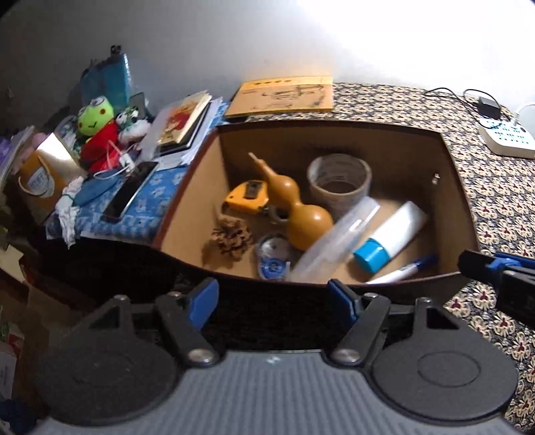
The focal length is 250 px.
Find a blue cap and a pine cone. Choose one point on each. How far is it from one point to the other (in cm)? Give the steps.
Blue cap: pixel (372, 256), depth ≈ 27.5 cm
Pine cone: pixel (231, 239), depth ≈ 30.6 cm
Offset across the image ≈ 17.0 cm
Depth offset = 30.6 - 27.5 = 3.1 cm
Straight-line distance = √(offset across the image² + depth offset²) = √(17.0² + 3.1²) = 17.3 cm
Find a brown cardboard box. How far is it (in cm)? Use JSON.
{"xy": [451, 187], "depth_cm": 23.3}
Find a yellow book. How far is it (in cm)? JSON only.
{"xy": [284, 97], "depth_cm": 54.2}
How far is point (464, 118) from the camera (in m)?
0.432
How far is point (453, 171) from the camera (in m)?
0.230
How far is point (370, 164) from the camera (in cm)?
32.9
